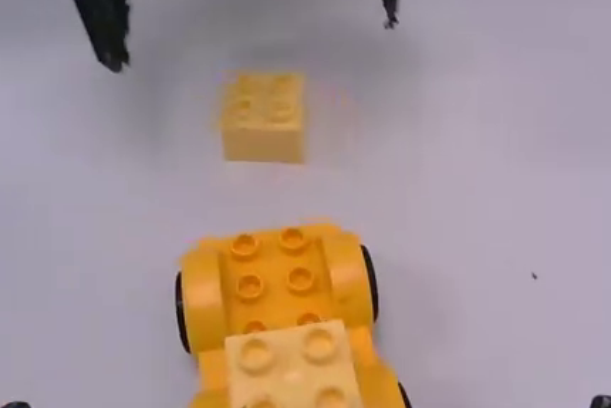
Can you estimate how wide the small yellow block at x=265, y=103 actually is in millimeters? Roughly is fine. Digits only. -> 33
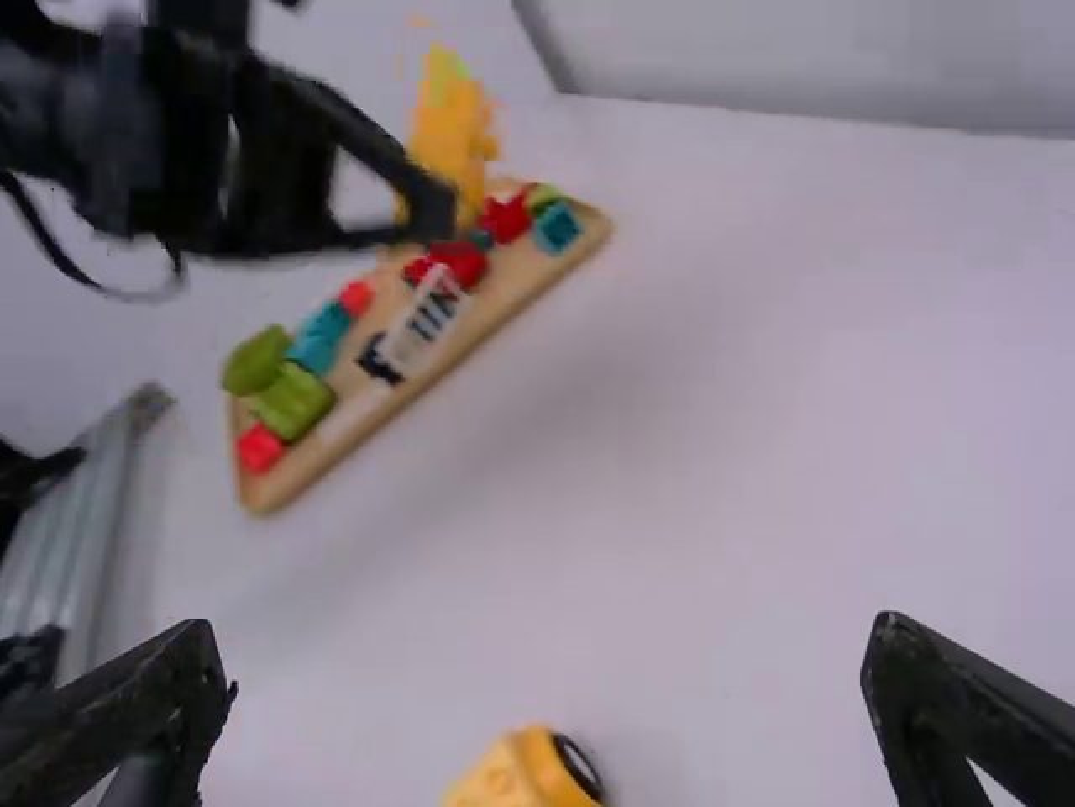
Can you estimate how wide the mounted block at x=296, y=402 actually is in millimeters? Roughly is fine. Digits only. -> 57
